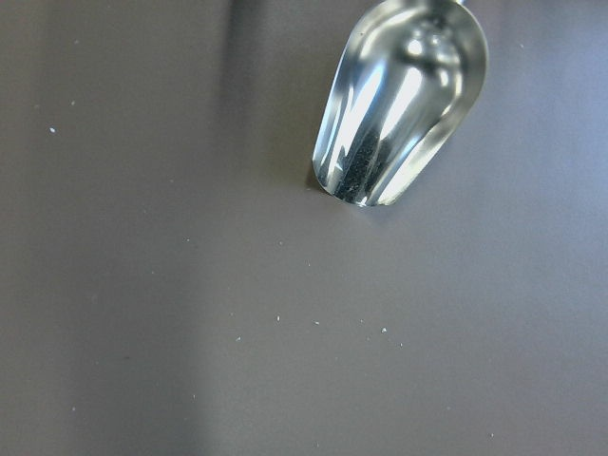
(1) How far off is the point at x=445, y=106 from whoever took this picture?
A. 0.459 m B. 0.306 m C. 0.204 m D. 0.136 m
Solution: B
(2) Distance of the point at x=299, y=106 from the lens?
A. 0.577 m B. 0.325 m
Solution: B
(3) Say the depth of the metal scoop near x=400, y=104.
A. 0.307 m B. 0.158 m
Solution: A
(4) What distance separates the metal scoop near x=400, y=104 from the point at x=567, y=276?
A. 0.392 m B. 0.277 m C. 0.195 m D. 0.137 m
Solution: C
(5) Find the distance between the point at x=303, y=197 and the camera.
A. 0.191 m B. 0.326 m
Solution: B
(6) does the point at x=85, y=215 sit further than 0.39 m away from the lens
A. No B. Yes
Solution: A
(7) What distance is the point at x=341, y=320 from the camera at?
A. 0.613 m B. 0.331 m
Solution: B
